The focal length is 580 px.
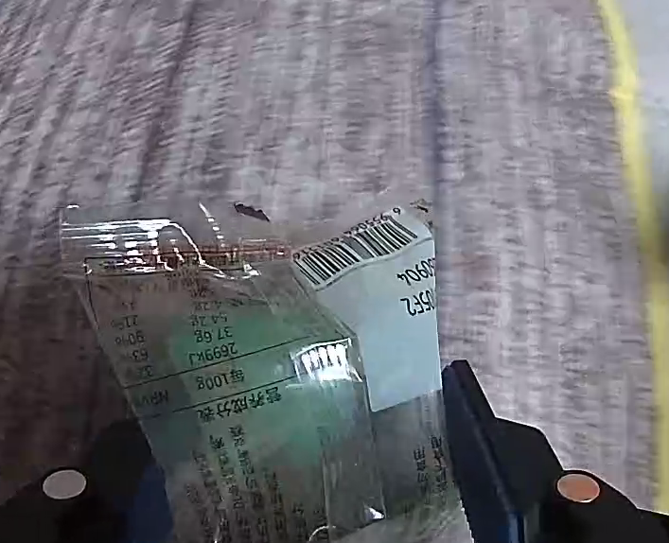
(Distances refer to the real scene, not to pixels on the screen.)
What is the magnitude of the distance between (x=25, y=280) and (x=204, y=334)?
0.074 metres

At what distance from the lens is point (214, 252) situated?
9.5cm

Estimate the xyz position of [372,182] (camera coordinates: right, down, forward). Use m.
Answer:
(0.011, -0.026, 0.167)

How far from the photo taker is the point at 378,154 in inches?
6.77

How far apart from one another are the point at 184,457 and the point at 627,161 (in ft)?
0.607

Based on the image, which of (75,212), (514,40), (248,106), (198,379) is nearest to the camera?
(198,379)

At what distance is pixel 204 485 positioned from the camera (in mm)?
93

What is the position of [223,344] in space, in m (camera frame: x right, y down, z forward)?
(-0.018, 0.012, 0.092)

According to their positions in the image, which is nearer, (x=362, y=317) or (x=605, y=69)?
(x=362, y=317)

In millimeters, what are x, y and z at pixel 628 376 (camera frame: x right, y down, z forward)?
(92, 34, 164)

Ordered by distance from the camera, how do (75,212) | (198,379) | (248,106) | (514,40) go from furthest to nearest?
(514,40) → (248,106) → (75,212) → (198,379)

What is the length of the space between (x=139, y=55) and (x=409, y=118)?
8.9cm

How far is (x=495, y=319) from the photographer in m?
0.160

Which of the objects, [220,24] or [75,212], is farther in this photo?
[220,24]

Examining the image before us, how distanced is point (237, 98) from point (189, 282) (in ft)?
0.307

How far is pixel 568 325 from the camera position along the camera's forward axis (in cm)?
16.5

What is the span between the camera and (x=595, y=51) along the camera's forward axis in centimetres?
21.3

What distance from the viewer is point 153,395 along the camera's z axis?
0.300 ft

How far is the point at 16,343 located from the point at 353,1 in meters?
0.159

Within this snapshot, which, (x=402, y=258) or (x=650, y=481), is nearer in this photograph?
(x=402, y=258)

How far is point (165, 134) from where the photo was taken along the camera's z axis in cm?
16.0

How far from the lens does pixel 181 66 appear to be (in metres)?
0.169

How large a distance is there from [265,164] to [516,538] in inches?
4.81
